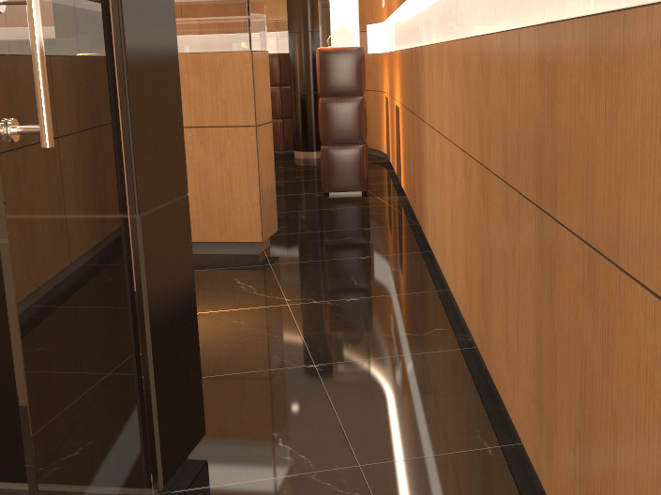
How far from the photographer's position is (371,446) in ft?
9.88

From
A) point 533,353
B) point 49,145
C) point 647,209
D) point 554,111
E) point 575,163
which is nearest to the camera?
point 647,209

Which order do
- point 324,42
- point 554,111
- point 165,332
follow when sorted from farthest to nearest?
point 324,42 > point 165,332 > point 554,111

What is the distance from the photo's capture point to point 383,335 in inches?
165

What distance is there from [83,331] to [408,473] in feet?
4.17

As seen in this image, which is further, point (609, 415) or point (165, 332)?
point (165, 332)

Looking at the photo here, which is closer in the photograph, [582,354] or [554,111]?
[582,354]

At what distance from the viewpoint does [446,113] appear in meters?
4.43

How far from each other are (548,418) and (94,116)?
58.6 inches

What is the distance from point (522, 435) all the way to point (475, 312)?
989mm

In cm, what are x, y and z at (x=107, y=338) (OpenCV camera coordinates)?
(-58, 24, 223)

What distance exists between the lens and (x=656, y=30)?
1.41 metres

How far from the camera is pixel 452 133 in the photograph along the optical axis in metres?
4.23

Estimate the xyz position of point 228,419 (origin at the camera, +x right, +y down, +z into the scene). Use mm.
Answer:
(-397, 672, 3304)

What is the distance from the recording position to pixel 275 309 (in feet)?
15.5

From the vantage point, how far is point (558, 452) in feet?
7.40

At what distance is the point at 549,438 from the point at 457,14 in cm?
228

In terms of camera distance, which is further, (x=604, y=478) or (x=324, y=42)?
(x=324, y=42)

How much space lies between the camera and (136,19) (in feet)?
8.04

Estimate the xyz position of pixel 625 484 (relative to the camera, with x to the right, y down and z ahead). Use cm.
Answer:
(61, 49, 169)

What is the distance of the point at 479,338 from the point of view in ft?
11.8

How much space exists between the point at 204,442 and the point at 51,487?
134cm

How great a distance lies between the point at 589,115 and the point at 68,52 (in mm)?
1218
